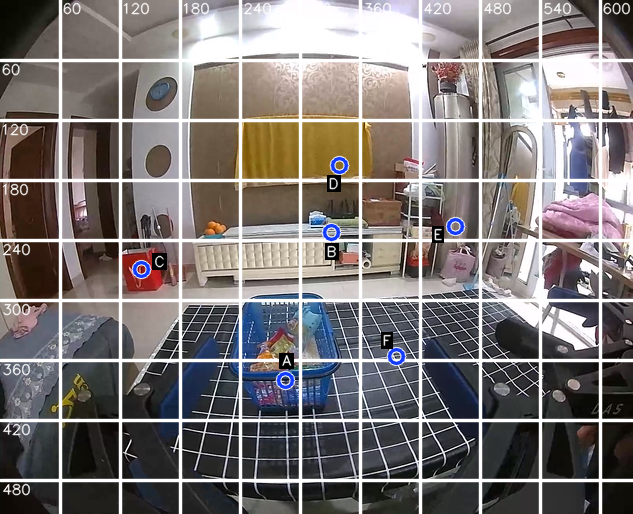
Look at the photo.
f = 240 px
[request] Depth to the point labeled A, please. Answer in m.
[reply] 0.34 metres.
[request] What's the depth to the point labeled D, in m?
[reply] 1.98 metres.
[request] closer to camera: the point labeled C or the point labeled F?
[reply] The point labeled F.
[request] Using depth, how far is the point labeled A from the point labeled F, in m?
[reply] 0.32 metres.
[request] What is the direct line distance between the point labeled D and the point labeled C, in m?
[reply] 1.97 metres.
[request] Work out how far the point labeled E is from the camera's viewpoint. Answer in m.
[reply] 1.93 metres.
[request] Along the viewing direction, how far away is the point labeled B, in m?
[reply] 1.89 metres.
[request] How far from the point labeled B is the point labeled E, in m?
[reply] 1.14 metres.
